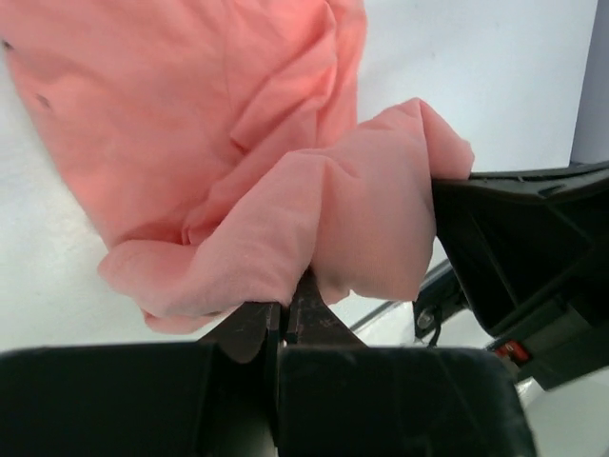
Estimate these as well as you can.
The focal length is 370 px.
Query: Out of the spot at (511,102) and the spot at (34,441), which is closer in? Reply in plain English.
Result: Pretty sure it's the spot at (34,441).
Query: Out of the spot at (369,54) and the spot at (7,207), which is closer in? Reply in plain English.
Result: Pretty sure it's the spot at (7,207).
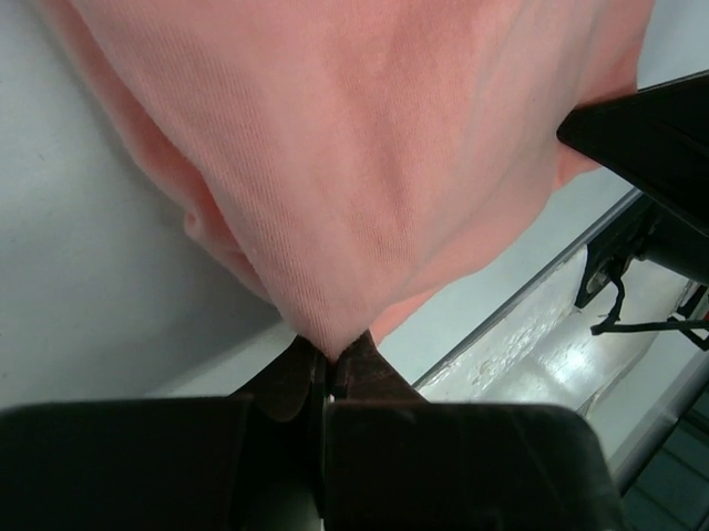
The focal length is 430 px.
Query: Out of the spot at (656,72) and the spot at (157,72), which is closer in? Reply in plain English.
Result: Pretty sure it's the spot at (157,72).
Query: Out of the spot at (474,389) and the spot at (163,126), which is closer in? Reply in plain English.
Result: Pretty sure it's the spot at (163,126).
